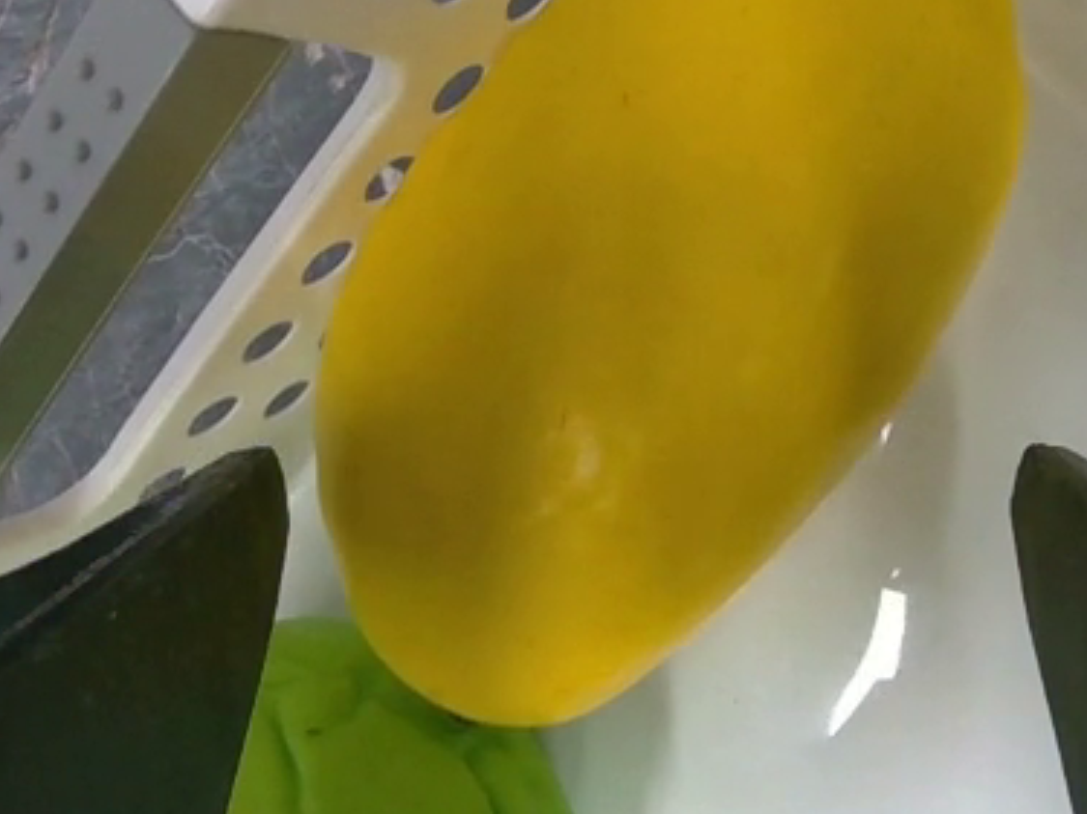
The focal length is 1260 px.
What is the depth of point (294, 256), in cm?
15.4
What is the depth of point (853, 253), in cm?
12.9
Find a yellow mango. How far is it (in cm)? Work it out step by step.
Position in the image: (668, 256)
Opposite edges: (470, 100), (886, 416)
Size in the image = √((886 - 470)² + (416 - 100)²) = 522 px
Real size ≈ 5.8 cm
Depth = focal length × real size / size in the image = 1260 × 5.8 / 522 = 14.0 cm
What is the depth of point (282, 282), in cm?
15.7
